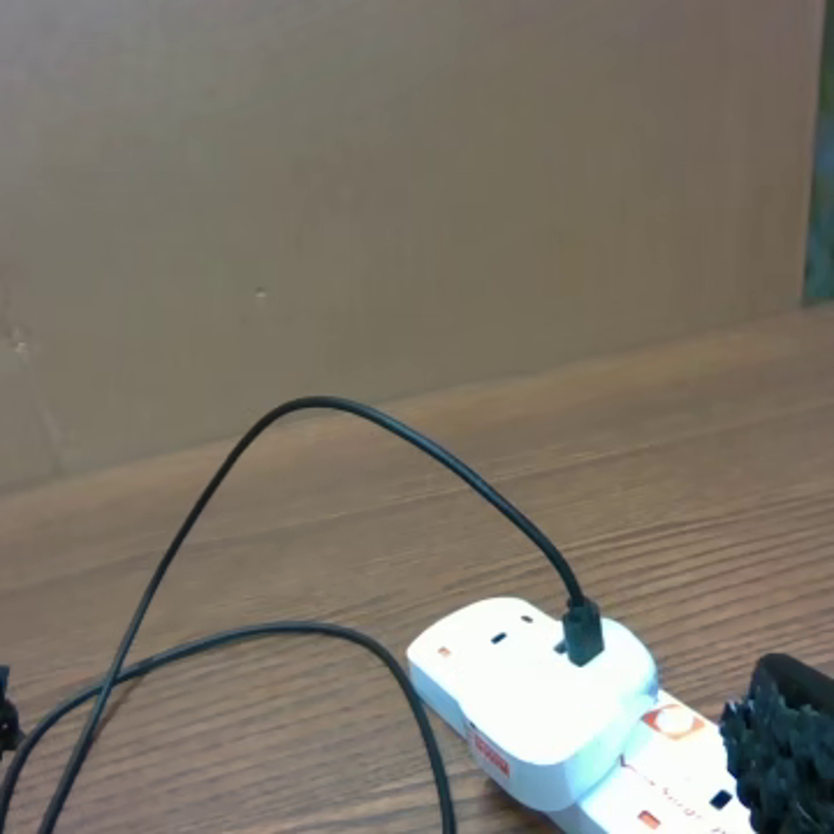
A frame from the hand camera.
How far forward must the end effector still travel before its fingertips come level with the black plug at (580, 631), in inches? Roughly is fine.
5 inches.

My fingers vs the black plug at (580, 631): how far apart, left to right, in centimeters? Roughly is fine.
Right: 7 centimeters.

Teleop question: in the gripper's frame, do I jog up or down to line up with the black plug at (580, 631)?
Down.

